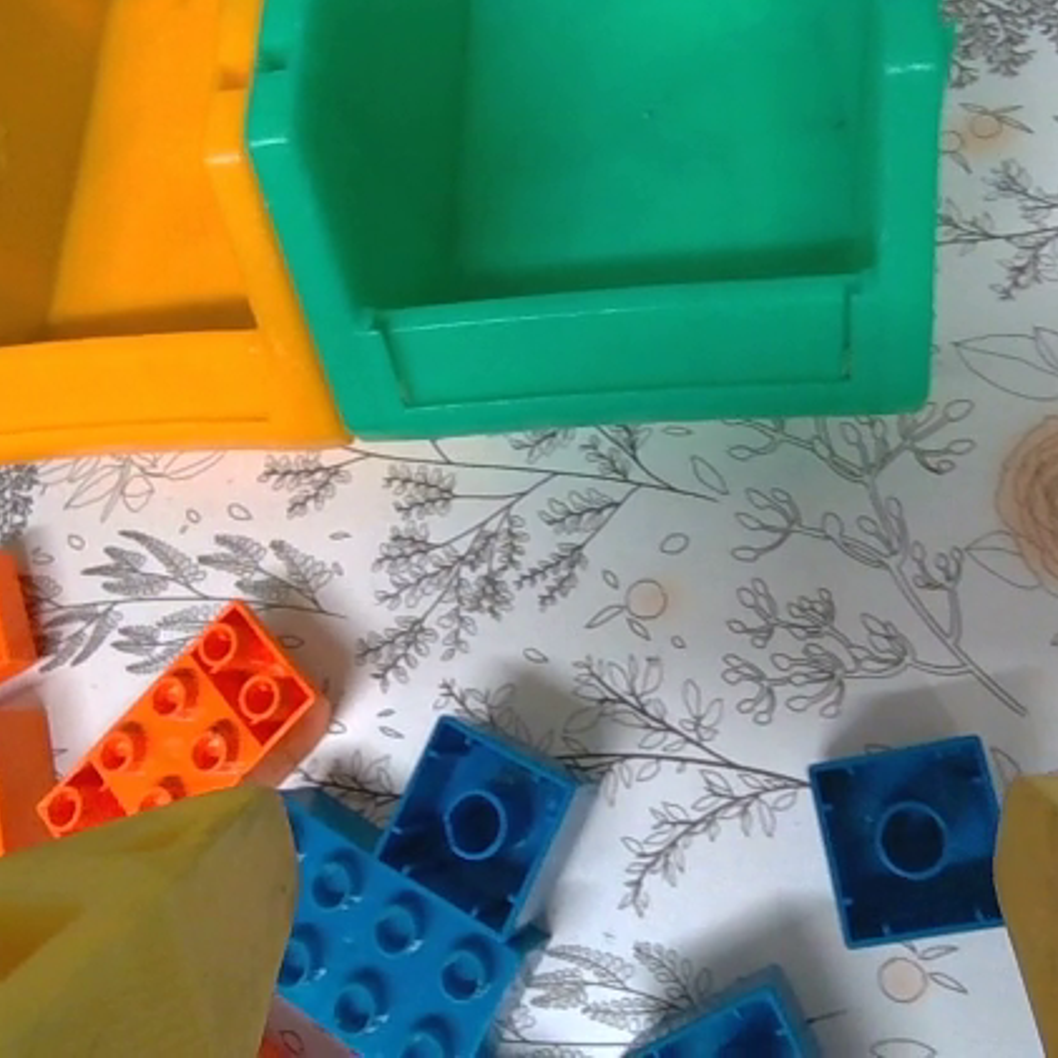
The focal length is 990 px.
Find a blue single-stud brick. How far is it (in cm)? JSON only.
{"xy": [908, 818], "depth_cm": 17.8}
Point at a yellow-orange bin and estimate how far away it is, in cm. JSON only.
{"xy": [54, 272], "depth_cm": 27.3}
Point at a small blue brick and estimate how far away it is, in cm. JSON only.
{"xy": [388, 968], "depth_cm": 18.9}
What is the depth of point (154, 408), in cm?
21.7
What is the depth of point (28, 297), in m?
0.264
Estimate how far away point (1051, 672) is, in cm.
19.6
